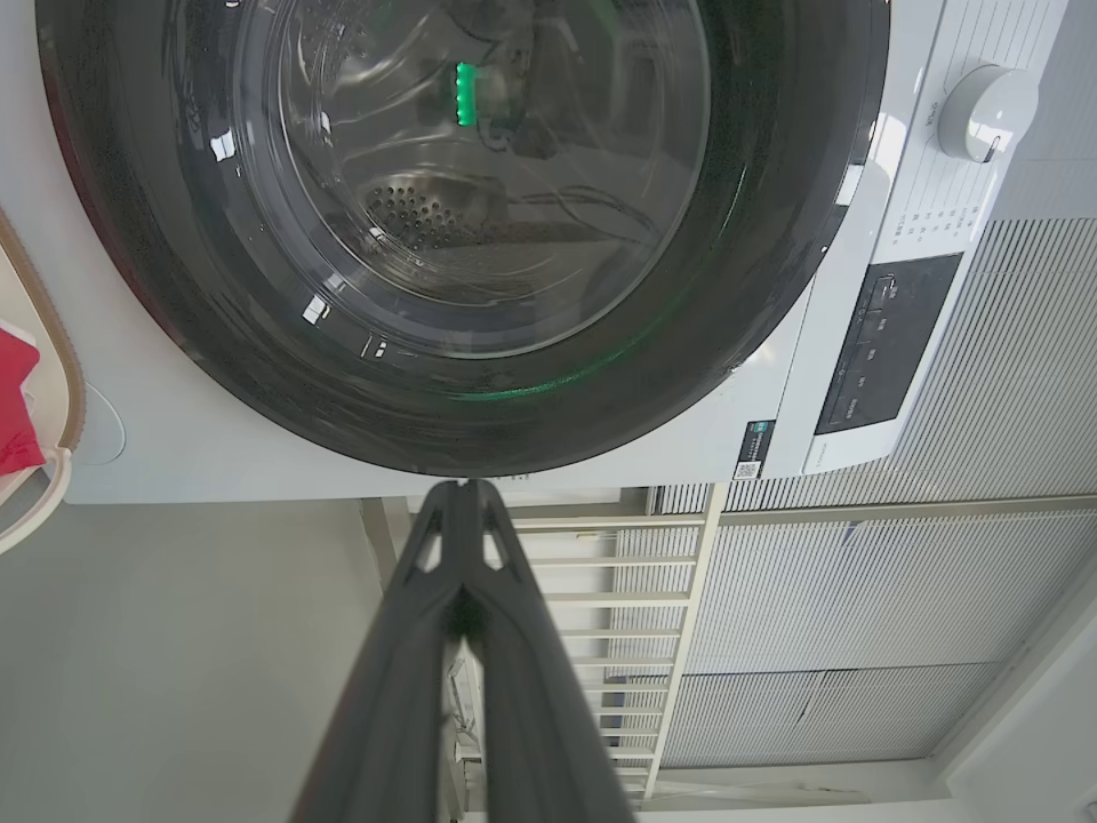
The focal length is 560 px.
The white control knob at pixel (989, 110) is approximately 5.2 centimeters in width.
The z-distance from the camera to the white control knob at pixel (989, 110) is 31.7 centimeters.
